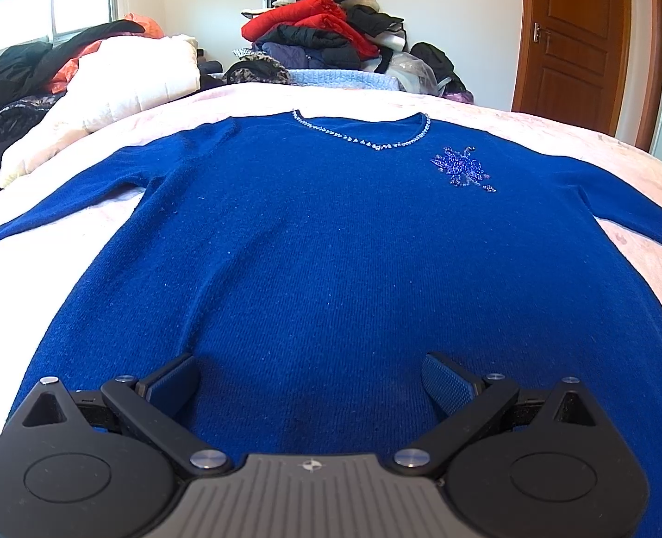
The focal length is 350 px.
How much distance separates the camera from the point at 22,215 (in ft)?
0.760

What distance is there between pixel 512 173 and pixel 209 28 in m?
2.752

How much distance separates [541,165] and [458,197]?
0.182 metres

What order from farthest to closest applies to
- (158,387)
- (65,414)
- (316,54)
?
(316,54), (158,387), (65,414)

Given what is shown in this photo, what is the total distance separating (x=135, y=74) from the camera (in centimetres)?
52.5

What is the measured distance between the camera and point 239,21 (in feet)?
6.687

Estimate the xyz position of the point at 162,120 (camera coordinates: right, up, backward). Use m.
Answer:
(-0.268, 0.241, -0.475)

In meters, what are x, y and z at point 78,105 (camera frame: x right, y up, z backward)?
(-0.493, 0.328, -0.493)

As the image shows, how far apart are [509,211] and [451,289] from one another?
0.120m

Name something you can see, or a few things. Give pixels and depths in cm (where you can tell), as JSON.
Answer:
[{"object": "pink bed cover", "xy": [547, 123], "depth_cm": 59.2}, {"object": "blue knit sweater", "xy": [315, 244], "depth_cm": 20.2}, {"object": "brown door", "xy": [579, 45]}, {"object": "sequin motif", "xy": [464, 167], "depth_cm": 31.0}]

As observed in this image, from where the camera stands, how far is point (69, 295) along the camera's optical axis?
15.8 centimetres

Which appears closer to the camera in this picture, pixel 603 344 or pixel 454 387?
pixel 454 387

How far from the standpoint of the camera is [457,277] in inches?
7.20

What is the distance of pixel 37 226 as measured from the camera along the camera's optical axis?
0.765ft

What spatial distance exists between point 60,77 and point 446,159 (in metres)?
0.883

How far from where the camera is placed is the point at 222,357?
14.0cm

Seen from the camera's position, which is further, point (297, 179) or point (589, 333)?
point (297, 179)

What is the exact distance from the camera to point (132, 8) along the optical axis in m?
1.697
